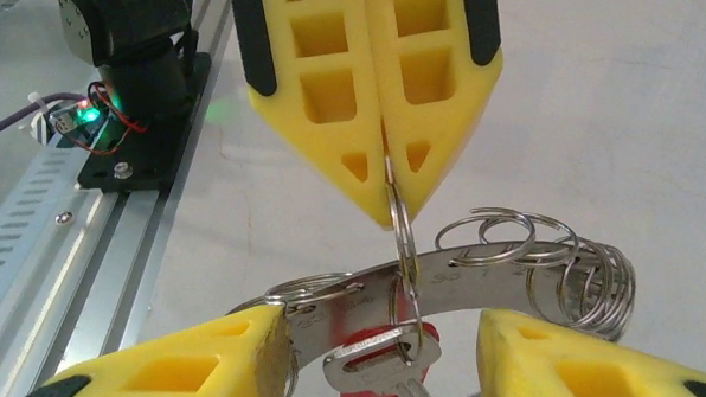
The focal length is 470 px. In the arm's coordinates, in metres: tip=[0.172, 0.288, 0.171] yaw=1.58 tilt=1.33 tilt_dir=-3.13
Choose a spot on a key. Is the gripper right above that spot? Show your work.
Key: pixel (370, 364)
Going straight down, the gripper lands at: (380, 382)
Offset right in the image ≈ -0.003 m
Offset up in the image ≈ 0.004 m
Image right, in the arm's axes = (cos(yaw), sin(yaw)) = (cos(1.58), sin(1.58)) = (-0.009, 1.000)
Image up, in the arm's axes = (-sin(yaw), cos(yaw)) = (-1.000, -0.009)
Move = offset right * image right + offset up * image up = -0.003 * (-0.009, 1.000) + 0.004 * (-1.000, -0.009) = (-0.004, -0.003) m
Target = tip + move = (0.172, 0.288) + (-0.004, -0.003) = (0.168, 0.285) m
Distance to move = sqrt((-0.004)^2 + (-0.003)^2) = 0.005 m
Lined up (within 0.02 m)? 0.005 < 0.02, so yes
